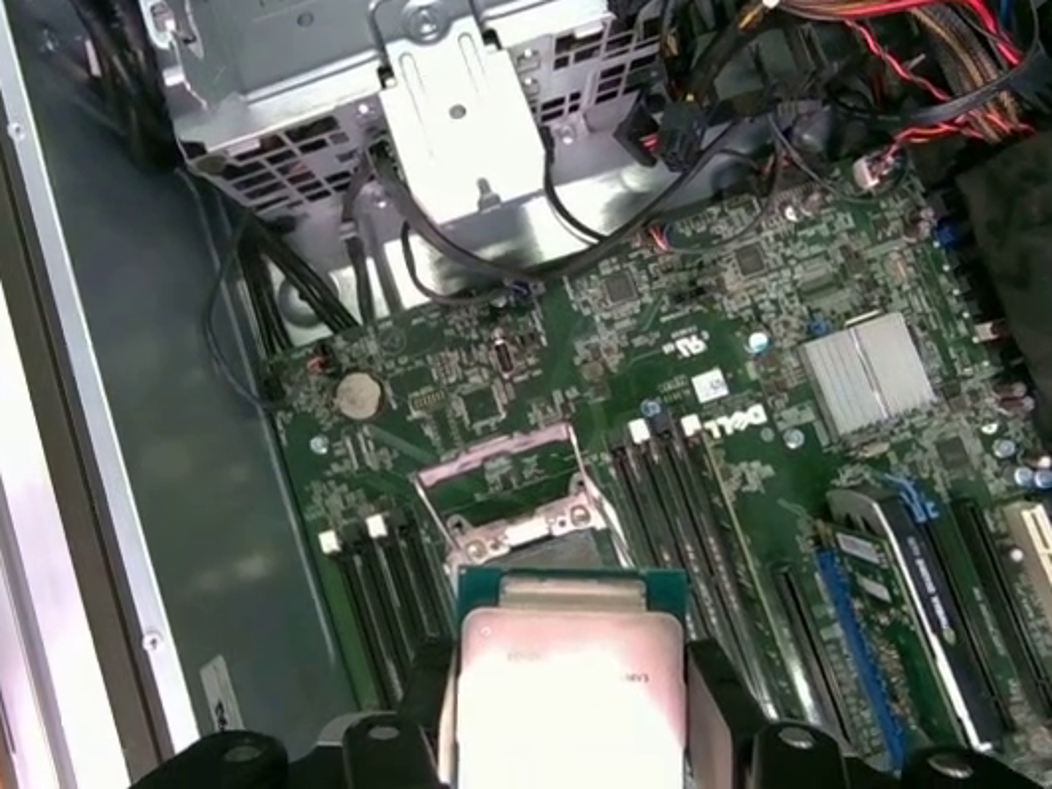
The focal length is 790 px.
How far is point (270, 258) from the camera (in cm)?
36.4
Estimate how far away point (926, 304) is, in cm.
34.0
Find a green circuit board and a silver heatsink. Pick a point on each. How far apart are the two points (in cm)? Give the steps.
Green circuit board: pixel (644, 387), depth: about 34.0 cm
Silver heatsink: pixel (868, 373), depth: about 33.0 cm
Gap across the image: about 9.3 cm
Depth gap = 34.0 - 33.0 = 1.0 cm
Distance = sqrt(gap across the image^2 + depth gap^2) = sqrt(9.3^2 + 1.0^2) = 9.4 cm
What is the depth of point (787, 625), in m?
0.323
